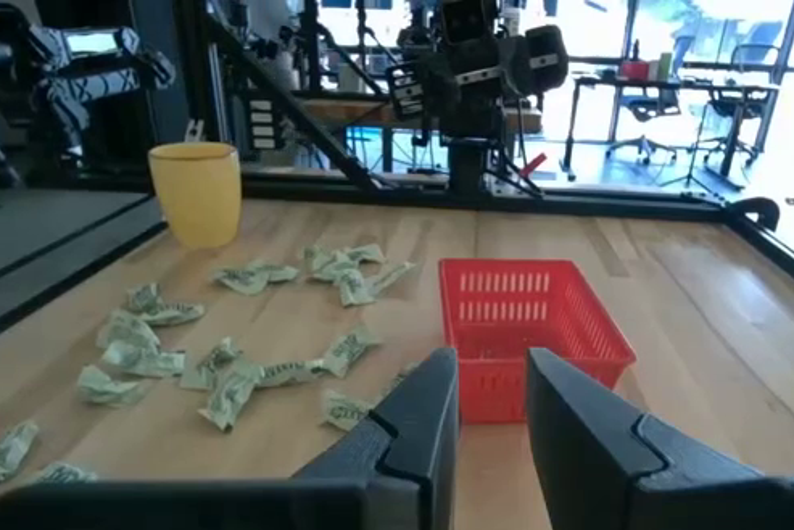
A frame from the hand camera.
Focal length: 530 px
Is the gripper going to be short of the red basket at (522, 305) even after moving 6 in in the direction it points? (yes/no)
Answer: yes
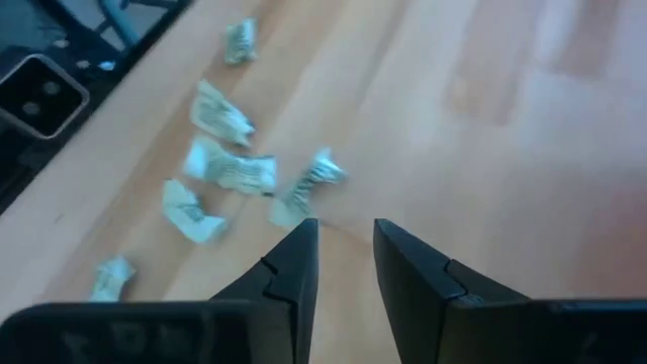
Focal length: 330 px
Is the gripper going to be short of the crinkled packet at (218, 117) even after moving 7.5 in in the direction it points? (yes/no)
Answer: no
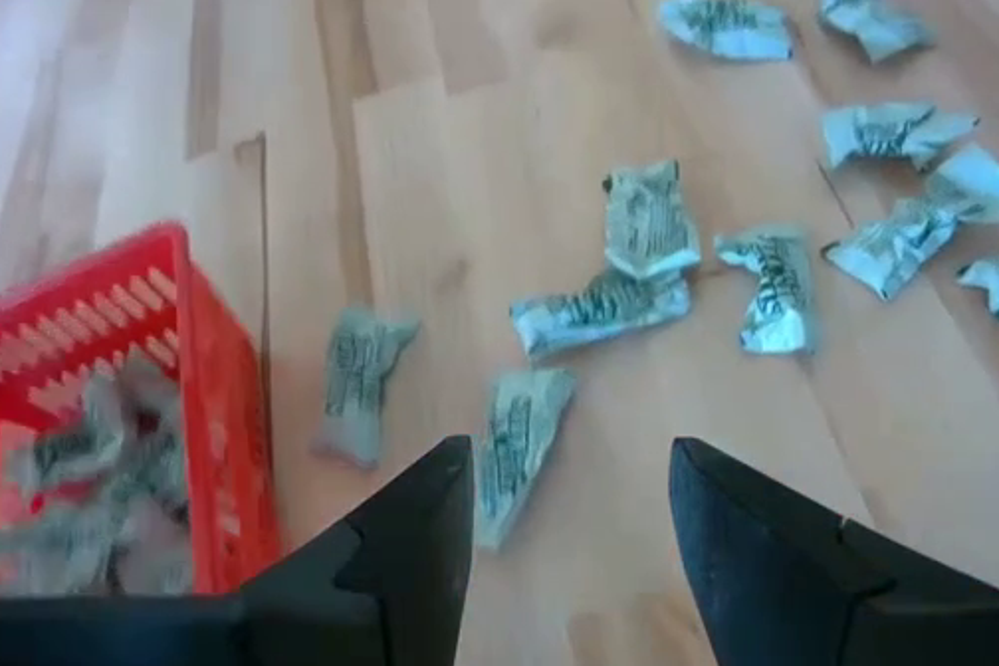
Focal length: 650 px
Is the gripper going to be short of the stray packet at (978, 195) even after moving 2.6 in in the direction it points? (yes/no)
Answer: yes
